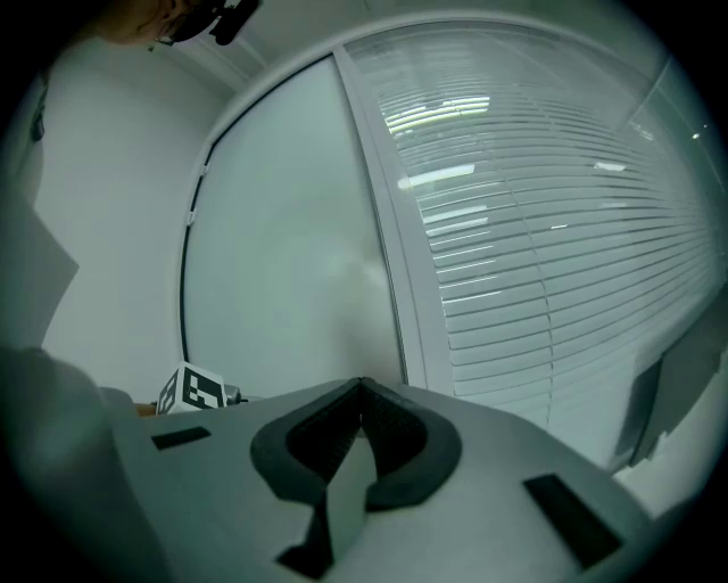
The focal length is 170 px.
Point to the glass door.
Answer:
(295, 251)

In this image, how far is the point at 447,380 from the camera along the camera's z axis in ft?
0.632
